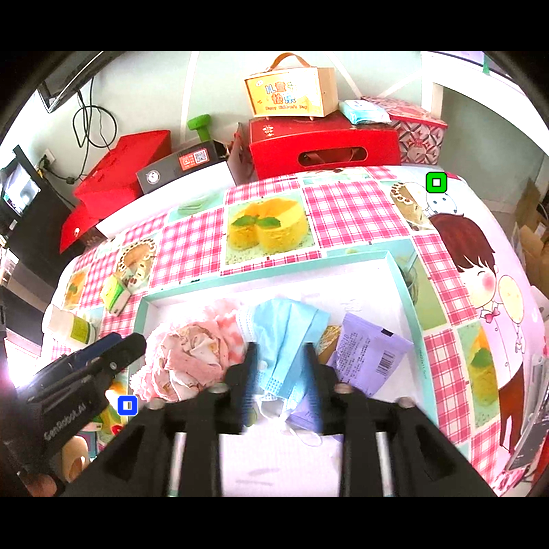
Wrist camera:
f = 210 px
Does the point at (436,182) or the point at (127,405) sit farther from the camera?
point at (436,182)
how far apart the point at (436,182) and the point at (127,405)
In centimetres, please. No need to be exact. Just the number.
54
